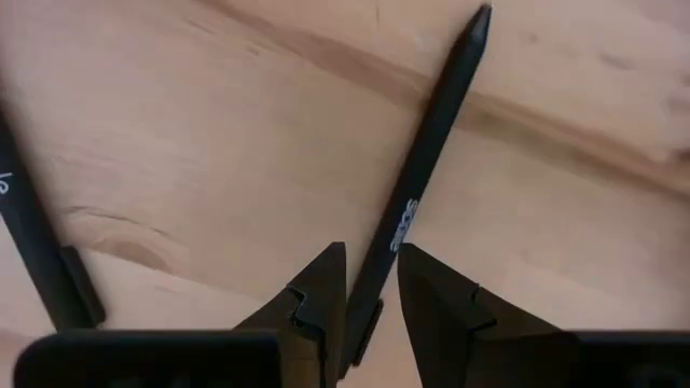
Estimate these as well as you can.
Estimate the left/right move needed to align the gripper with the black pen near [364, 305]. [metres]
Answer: Left by 0.003 meters.
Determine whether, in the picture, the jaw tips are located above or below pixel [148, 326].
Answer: Above.
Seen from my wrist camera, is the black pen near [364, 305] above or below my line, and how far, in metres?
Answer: Down by 0.026 meters.
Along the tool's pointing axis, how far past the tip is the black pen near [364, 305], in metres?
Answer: About 0.009 meters.
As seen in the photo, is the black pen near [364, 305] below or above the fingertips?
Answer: Below.
